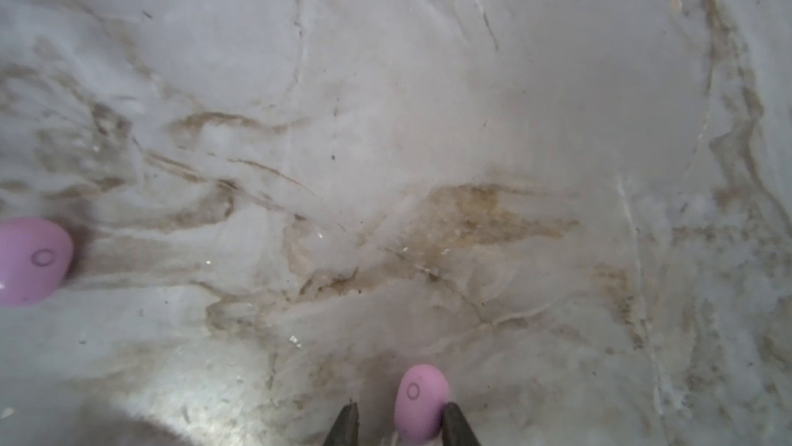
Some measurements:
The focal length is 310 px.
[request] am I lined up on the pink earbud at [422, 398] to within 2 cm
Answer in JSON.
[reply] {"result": true}
